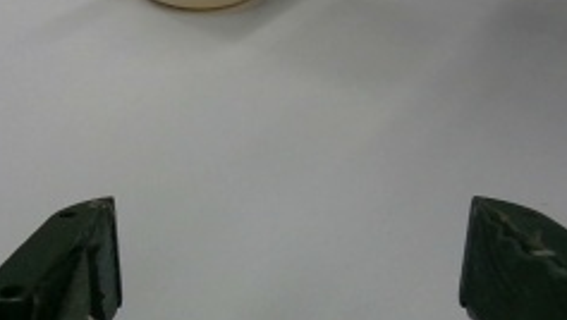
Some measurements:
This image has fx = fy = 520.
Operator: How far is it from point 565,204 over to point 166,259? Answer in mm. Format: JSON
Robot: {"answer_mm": 188}
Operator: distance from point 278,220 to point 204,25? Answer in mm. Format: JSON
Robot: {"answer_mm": 168}
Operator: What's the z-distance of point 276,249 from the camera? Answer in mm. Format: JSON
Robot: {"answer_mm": 217}
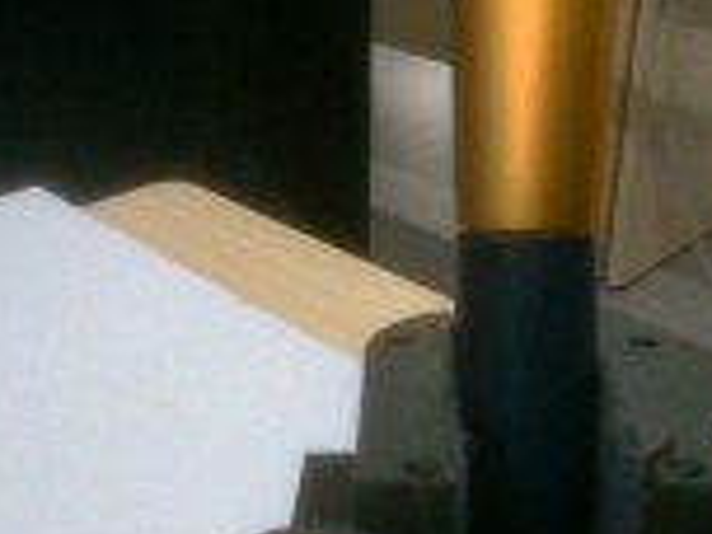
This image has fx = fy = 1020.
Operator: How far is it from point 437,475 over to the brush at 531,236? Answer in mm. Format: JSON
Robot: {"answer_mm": 22}
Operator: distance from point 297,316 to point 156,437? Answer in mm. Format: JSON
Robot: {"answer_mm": 141}
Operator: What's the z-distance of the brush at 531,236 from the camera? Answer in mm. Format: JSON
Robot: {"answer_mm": 84}
